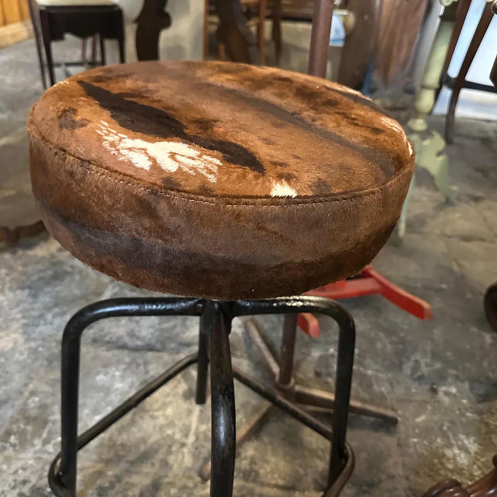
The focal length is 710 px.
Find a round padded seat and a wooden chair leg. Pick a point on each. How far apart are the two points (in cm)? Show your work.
Round padded seat: at (216, 177), depth ≈ 58.9 cm
Wooden chair leg: at (465, 70), depth ≈ 212.3 cm
Offset across the image ≈ 82.5 cm
Depth offset = 212.3 − 58.9 = 153.4 cm
Straight-line distance = √(offset across the image² + depth offset²) = √(82.5² + 153.4²) = 174.2 cm
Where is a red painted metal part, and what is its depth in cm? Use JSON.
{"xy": [365, 289], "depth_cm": 130.2}
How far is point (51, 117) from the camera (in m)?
0.651
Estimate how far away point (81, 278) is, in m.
1.399
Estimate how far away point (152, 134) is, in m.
0.634
